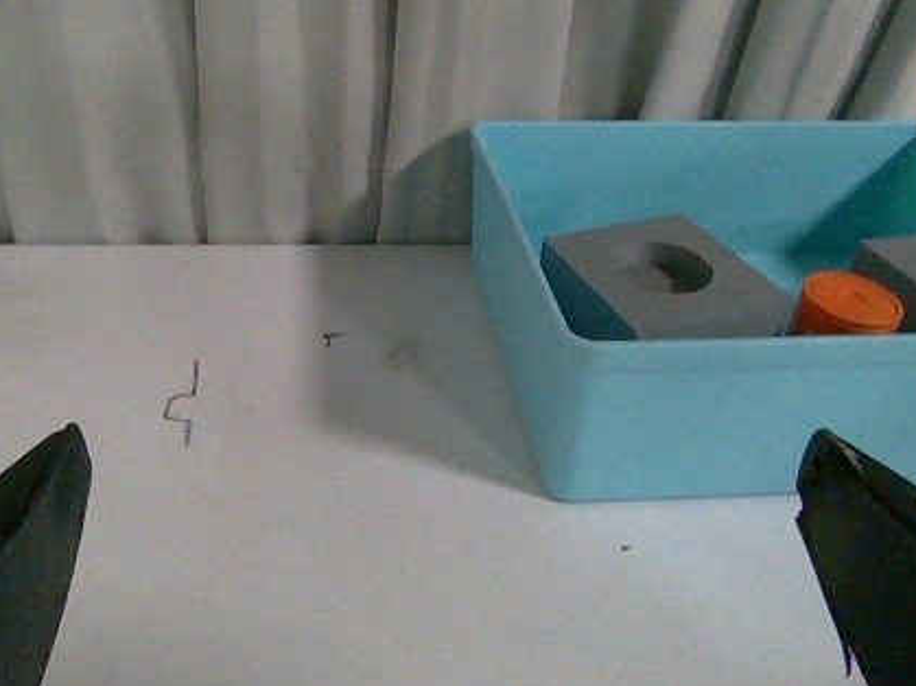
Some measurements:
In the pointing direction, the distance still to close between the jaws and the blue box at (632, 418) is 21.9 centimetres.
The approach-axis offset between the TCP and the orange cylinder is 27.9 centimetres.
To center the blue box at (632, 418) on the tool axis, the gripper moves 11.8 centimetres to the right and 18.5 centimetres down.
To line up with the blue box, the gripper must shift right.
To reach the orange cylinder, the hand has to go right.
